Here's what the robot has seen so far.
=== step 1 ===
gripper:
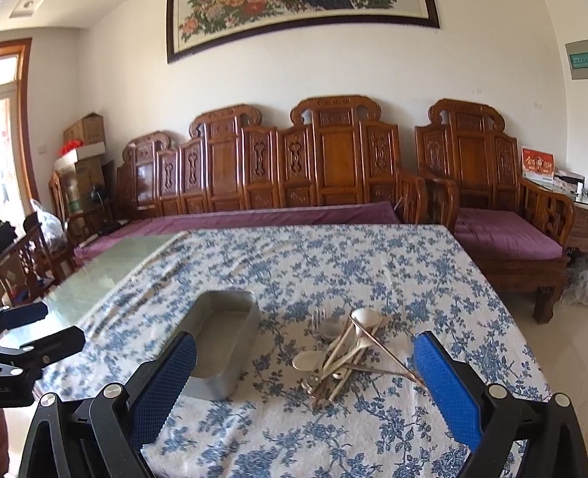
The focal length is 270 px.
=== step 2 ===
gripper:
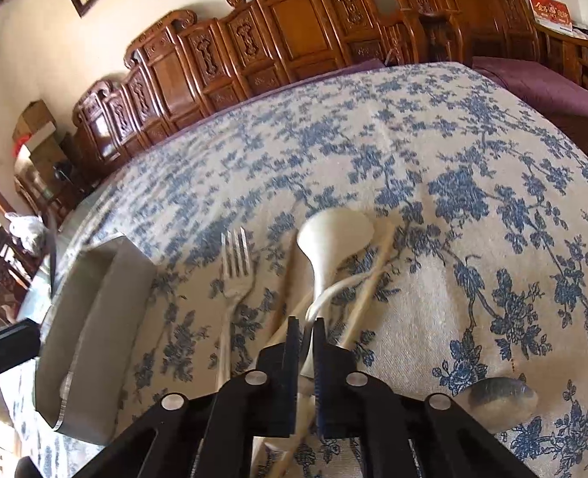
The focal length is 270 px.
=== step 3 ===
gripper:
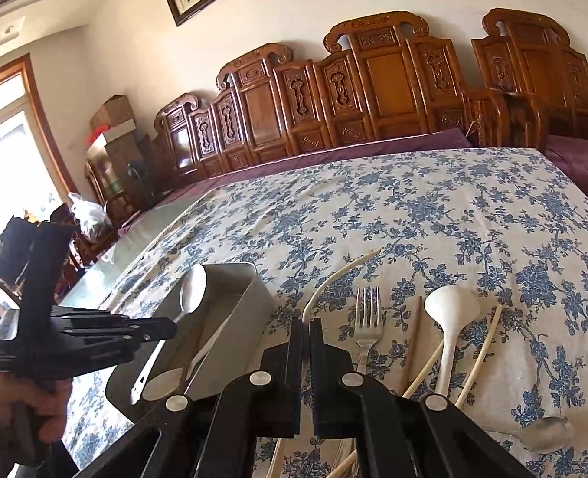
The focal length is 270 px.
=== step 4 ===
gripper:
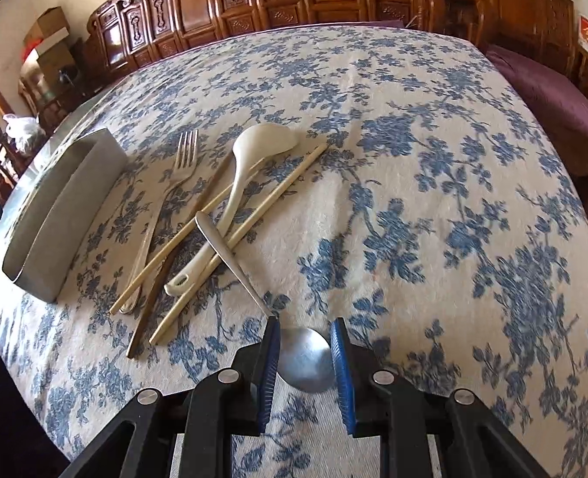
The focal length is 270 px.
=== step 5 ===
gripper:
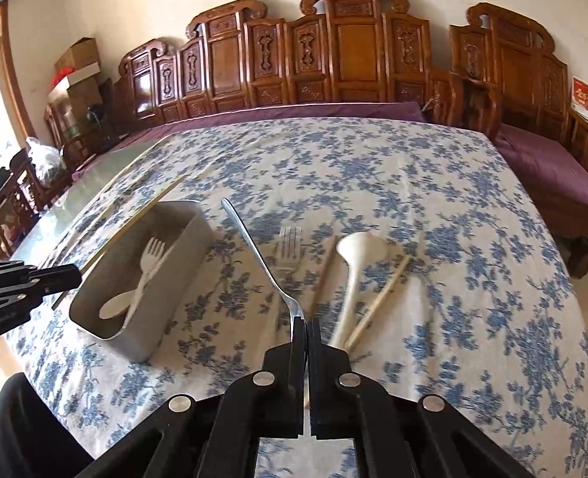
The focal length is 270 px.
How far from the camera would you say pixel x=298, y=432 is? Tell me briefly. That's 62 mm.
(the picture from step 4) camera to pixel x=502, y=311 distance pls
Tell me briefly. Depth: 116 mm.
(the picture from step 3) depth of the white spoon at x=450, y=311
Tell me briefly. 188 mm.
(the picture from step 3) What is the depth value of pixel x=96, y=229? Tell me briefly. 1572 mm, roughly.
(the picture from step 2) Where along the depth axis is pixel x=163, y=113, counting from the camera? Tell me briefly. Approximately 1255 mm.
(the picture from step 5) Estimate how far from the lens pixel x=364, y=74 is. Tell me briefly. 1066 mm, roughly.
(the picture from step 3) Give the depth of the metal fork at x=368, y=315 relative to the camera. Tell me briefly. The camera is 247 mm from the metal fork at x=368, y=315.
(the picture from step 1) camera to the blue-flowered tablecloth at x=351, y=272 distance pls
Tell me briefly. 609 mm or so.
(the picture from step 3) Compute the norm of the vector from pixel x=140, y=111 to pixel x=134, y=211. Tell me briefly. It comes to 879 mm.
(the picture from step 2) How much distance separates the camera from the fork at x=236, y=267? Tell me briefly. Depth: 217 mm.
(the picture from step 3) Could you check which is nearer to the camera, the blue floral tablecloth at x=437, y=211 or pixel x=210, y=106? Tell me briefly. It's the blue floral tablecloth at x=437, y=211.
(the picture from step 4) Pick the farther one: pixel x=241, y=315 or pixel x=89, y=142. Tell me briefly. Pixel x=89, y=142 is farther.
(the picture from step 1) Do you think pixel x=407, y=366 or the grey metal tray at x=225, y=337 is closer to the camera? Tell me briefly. Pixel x=407, y=366, by the look of it.
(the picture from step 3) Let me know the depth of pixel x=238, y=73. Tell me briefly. I'd say 1332 mm.
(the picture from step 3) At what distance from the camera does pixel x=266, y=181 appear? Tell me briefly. The camera is 738 mm from pixel x=266, y=181.
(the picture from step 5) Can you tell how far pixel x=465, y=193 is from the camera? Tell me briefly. 355 mm, roughly.
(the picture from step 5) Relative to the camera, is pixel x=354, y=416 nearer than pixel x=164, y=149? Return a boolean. True
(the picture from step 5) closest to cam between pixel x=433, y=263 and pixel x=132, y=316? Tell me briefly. Pixel x=132, y=316 is nearer.
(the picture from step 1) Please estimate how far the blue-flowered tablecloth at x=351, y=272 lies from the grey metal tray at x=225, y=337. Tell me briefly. About 320 mm, straight-line.
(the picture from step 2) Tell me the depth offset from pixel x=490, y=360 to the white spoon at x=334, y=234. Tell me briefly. It's 75 mm deeper.
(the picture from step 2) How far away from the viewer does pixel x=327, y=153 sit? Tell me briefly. Estimated at 285 mm.
